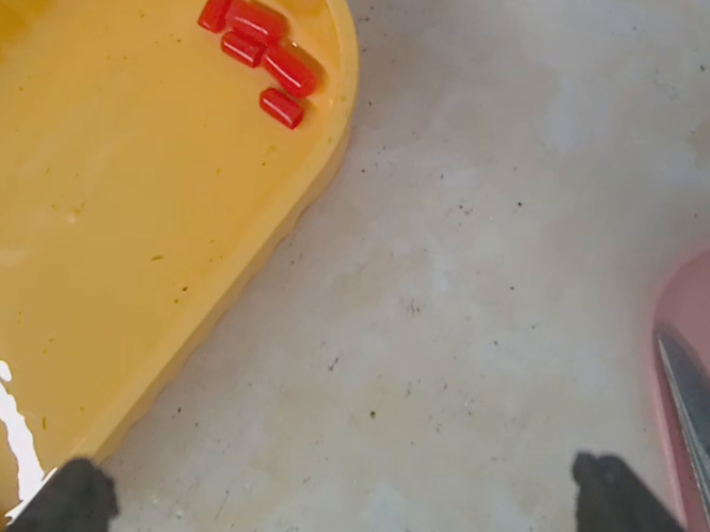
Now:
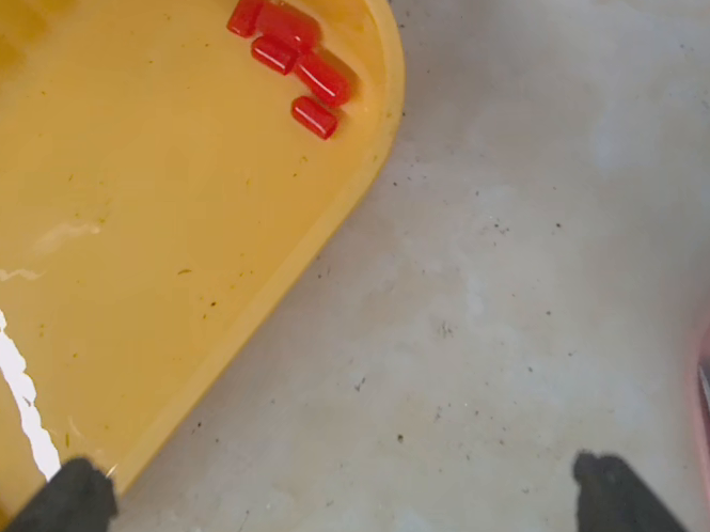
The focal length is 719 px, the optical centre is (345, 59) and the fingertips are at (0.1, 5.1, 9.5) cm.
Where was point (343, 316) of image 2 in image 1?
[315, 299]
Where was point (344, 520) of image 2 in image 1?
[320, 496]
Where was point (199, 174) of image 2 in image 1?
[171, 164]
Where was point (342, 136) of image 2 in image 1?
[308, 124]
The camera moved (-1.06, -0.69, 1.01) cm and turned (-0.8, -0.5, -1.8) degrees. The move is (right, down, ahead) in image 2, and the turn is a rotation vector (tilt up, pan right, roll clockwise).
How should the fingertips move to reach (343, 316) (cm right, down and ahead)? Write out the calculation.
Same point in image 1: (315, 299)
Lens distortion: small
With the camera's turn undone = (315, 299) rotated by (0.8, 0.5, 1.8) degrees = (314, 287)
Parallax in x = 314 − 343 = -29 px
Pixels from centre = 314 − 345 = -31 px
Depth = (focal length × move right − pixels from centre × move ahead) ÷ parallax = (719 × (-1.06) − (-31) × 1.01) ÷ (-29) = (-762.14 − (-31.31)) ÷ (-29) = -730.83 ÷ (-29) = 25.2 cm
Right of the camera ≈ -0.1 cm
Down from the camera ≈ 8.4 cm
Offset = (right, down, depth) − fingertips = (-0.1, 8.4, 25.2) − (0.1, 5.1, 9.5) = (-0.2, 3.3, 15.7) cm
Is that point where the fingertips would close? no
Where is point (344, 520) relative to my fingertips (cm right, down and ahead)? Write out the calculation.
Same point in image 1: (320, 496)
Lens distortion: small
With the camera's turn undone = (320, 496) rotated by (0.8, 0.5, 1.8) degrees = (313, 481)
Parallax in y = 481 − 520 = -39 px
Pixels from centre = 481 − 59 = 422 px
Depth = (focal length × move down − pixels from centre × move ahead) ÷ parallax = (719 × (-0.69) − 422 × 1.01) ÷ (-39) = (-496.11 − 426.22) ÷ (-39) = -922.33 ÷ (-39) = 23.6 cm
Right of the camera ≈ 0.0 cm
Down from the camera ≈ 14.1 cm
Offset = (right, down, depth) − fingertips = (0.0, 14.1, 23.6) − (0.1, 5.1, 9.5) = (-0.1, 9.0, 14.1) cm
Is that point where the fingertips would close? no
